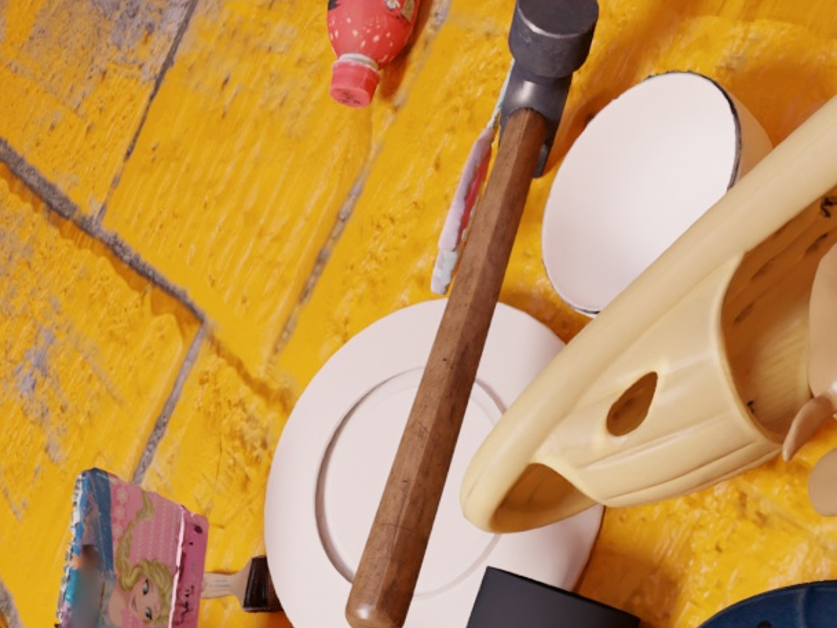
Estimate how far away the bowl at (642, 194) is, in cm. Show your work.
Opposite edges: (551, 286), (743, 104)
True size parallel to the image plane ≈ 11.9 cm
Size in pixels = √((743 - 551)² + (286 - 104)²) = 265 px
Focal length ≈ 1260 px
Distance from the camera = focal length · true size / size in pixels = 1260 · 11.9 / 265 = 56.6 cm
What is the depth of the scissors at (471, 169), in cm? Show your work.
Opposite edges: (510, 69), (437, 294)
True size parallel to the image plane ≈ 13.7 cm
Size in pixels = √((510 - 437)² + (294 - 69)²) = 237 px
Distance from the camera = focal length · true size / size in pixels = 1260 · 13.7 / 237 = 72.8 cm
